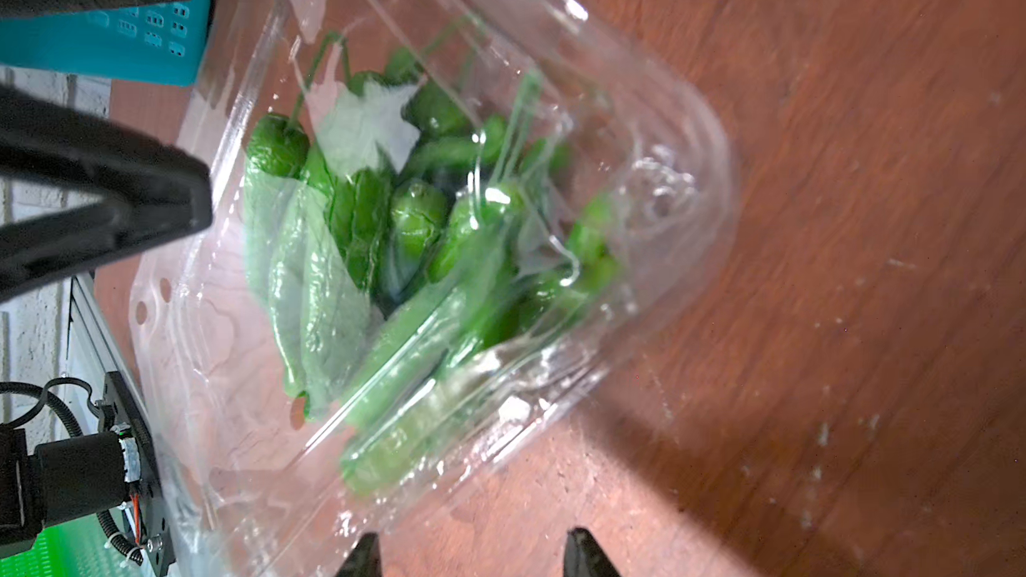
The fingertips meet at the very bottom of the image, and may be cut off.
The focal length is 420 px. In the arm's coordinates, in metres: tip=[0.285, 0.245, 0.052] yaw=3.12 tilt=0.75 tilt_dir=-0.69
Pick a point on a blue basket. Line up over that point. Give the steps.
Blue basket: at (146, 42)
Where the gripper would land: (567, 494)
Gap right in the image: about -0.255 m
Gap up in the image: about 0.196 m
Image right, in the arm's axes = (cos(yaw), sin(yaw)) = (cos(3.12), sin(3.12)) = (-1.000, 0.022)
Image up, in the arm's axes = (-sin(yaw), cos(yaw)) = (-0.022, -1.000)
Move = gap right * image right + gap up * image up = -0.255 * (-1.000, 0.022) + 0.196 * (-0.022, -1.000) = (0.251, -0.202) m
New position = tip + move = (0.285, 0.245) + (0.251, -0.202) = (0.536, 0.043) m
Length of the move = sqrt(0.251^2 + (-0.202)^2) = 0.322 m
Lined up already (within 0.02 m)? 0.322 >= 0.02, so no
